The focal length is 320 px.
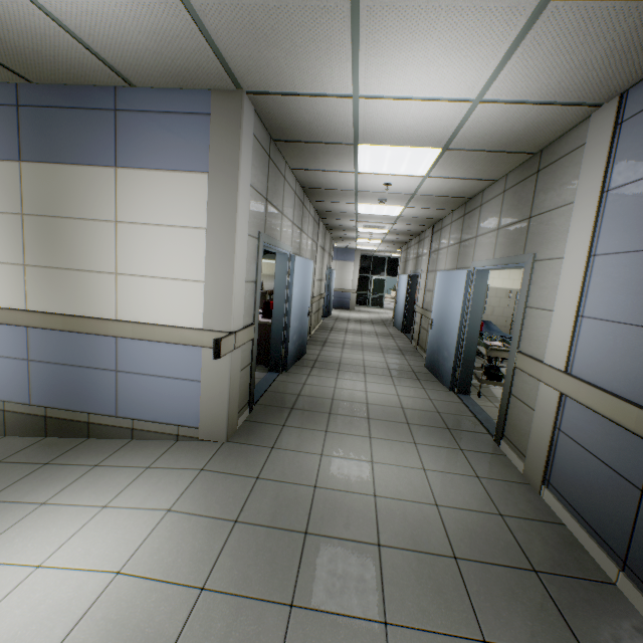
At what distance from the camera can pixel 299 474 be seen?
2857mm

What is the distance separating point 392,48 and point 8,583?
3.95 metres

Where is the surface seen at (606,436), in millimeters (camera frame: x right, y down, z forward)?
(1990, 804, 2246)

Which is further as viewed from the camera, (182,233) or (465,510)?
(182,233)

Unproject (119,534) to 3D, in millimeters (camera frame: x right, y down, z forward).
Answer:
(-1322, 1394, 2100)

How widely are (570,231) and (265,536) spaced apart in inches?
136

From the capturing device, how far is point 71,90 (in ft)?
9.84

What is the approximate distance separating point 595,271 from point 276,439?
3217mm

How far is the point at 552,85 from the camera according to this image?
2.37 meters

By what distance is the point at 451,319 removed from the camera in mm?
5598

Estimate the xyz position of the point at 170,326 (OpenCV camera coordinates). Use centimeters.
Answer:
(-148, 4, 314)

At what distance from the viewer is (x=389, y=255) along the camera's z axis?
19.6m

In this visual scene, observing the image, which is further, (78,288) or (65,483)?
(78,288)

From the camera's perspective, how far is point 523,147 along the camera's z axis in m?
3.41

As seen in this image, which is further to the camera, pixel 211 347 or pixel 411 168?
pixel 411 168

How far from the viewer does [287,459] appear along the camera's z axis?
3.07m

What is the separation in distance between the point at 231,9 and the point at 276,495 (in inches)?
131

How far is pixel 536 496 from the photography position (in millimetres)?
2842

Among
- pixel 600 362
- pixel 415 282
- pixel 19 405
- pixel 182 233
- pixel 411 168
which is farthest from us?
pixel 415 282

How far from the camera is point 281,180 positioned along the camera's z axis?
4441mm

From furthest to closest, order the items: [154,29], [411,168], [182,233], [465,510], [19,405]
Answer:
[411,168], [19,405], [182,233], [465,510], [154,29]

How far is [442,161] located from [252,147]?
2338 mm

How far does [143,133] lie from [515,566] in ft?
14.9
